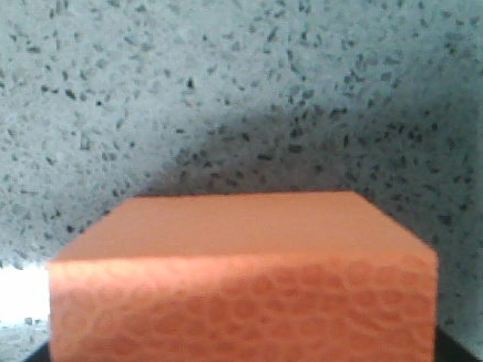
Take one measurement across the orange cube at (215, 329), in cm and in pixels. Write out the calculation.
Physical size ≈ 5.8 cm
Endpoints: (52, 329), (433, 329)
Size in the image = 433 − 52 = 381 px
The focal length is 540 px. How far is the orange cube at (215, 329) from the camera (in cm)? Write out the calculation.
Distance from the camera = focal length × physical size / size in the image = 540 × 5.8 / 381 = 8.2 cm
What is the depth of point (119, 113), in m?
0.140
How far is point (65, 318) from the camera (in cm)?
8.2
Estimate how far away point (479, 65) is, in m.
0.142
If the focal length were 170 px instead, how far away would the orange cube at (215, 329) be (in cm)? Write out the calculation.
Distance from the camera = focal length × physical size / size in the image = 170 × 5.8 / 381 = 2.6 cm
